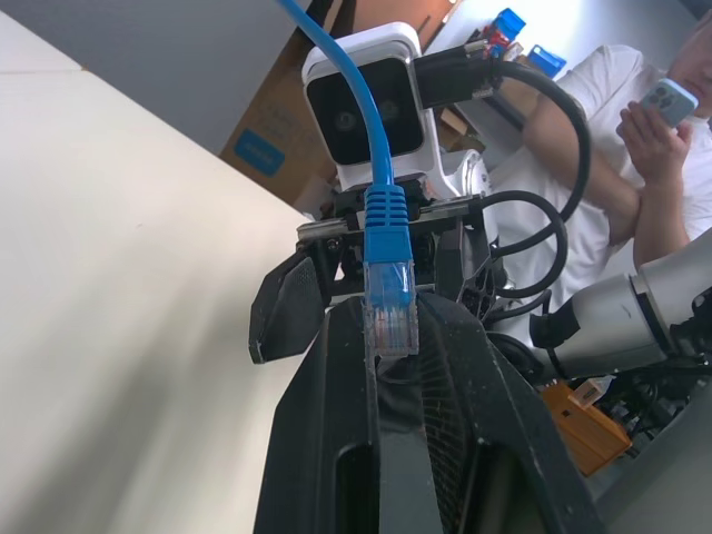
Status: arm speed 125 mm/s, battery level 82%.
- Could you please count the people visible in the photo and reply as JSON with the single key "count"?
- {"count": 1}
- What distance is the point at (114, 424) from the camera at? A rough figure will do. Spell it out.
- Nine inches.
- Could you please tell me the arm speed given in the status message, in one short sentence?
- The arm speed is 125 mm/s.
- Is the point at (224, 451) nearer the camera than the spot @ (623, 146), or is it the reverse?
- The point at (224, 451).
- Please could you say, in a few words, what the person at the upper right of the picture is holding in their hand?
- A mobile phone
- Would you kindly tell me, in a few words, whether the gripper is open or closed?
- Closed on a cable connector
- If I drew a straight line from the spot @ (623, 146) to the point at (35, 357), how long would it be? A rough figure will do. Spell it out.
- Thirty-nine inches.
